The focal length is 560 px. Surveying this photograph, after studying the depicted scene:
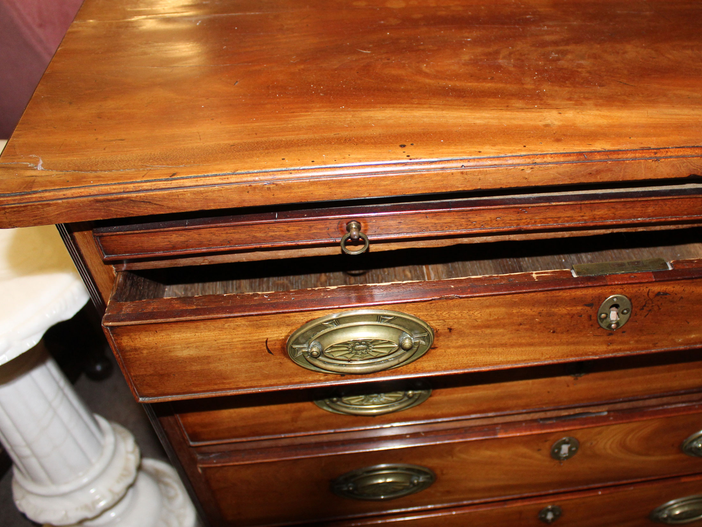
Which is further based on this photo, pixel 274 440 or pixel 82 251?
pixel 274 440

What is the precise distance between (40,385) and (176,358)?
14.6 inches

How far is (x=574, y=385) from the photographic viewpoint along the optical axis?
67cm

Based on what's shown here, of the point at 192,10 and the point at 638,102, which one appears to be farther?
the point at 192,10

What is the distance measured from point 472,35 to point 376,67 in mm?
133

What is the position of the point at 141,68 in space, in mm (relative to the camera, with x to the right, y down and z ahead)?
(-217, -202, 574)

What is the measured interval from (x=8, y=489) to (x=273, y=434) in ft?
2.46

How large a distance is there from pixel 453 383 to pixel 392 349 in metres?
0.16

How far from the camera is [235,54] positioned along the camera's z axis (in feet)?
1.95

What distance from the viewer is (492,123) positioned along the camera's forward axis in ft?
1.61

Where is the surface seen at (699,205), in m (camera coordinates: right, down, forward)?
(0.32, -0.05, 0.51)

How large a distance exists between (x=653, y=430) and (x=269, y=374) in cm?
52

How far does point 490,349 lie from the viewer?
1.73 ft

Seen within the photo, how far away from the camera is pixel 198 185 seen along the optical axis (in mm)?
435

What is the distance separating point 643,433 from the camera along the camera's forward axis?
0.72 meters

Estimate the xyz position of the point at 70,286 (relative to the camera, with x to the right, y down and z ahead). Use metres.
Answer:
(-0.32, 0.03, 0.62)

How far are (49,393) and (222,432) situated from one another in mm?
277

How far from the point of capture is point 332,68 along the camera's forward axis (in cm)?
57

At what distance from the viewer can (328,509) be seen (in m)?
0.77

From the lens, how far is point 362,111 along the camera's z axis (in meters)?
0.51

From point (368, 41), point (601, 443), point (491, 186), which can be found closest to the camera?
point (491, 186)

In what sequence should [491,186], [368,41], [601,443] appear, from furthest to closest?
[601,443]
[368,41]
[491,186]

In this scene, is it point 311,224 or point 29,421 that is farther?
point 29,421
